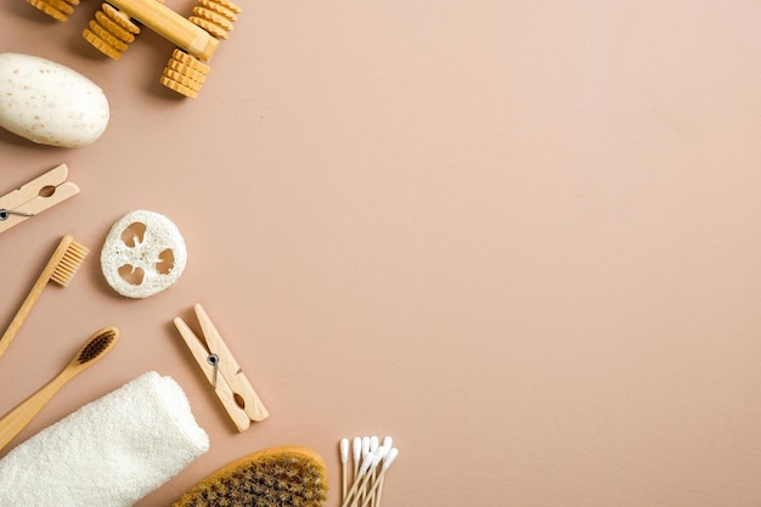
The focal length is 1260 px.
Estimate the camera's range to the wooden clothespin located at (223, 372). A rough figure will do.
The camera's distance to the wooden clothespin located at (223, 372) comes out to 704 mm.
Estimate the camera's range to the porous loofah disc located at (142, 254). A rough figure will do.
The camera's distance to the porous loofah disc located at (142, 254) comes out to 697 mm.
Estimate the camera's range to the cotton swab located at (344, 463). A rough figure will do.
The camera's distance to the cotton swab located at (344, 463) comes out to 716 mm.
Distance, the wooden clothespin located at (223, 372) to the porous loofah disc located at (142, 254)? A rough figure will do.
As the crow flies, the wooden clothespin located at (223, 372) to the porous loofah disc located at (142, 254) is 80 mm.
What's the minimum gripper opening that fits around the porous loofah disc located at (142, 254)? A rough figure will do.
A grasp on the porous loofah disc located at (142, 254) requires a jaw opening of about 49 mm.
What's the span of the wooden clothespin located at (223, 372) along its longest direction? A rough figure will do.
Along its longest axis, the wooden clothespin located at (223, 372) measures 72 mm.
